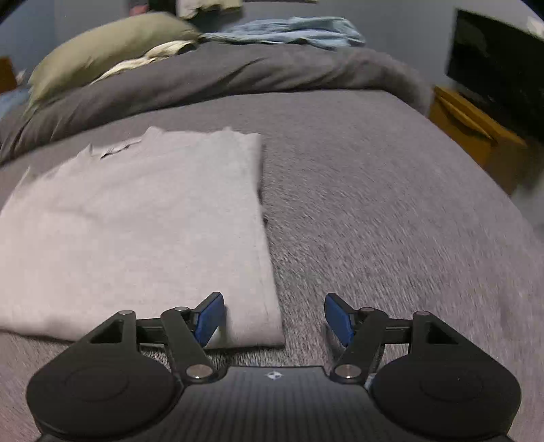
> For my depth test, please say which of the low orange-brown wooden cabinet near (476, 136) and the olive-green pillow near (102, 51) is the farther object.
the low orange-brown wooden cabinet
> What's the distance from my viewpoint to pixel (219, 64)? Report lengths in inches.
21.4 in
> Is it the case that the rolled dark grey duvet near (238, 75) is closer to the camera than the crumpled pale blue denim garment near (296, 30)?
yes
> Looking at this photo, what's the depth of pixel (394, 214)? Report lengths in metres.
0.284 m
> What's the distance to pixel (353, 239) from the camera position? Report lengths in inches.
10.4 in
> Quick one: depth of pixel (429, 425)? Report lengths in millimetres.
32 mm
